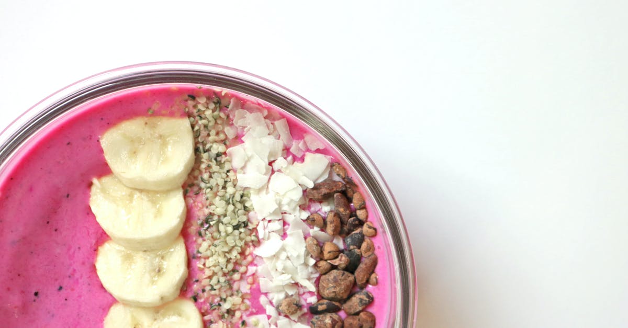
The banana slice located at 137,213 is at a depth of 23 cm.
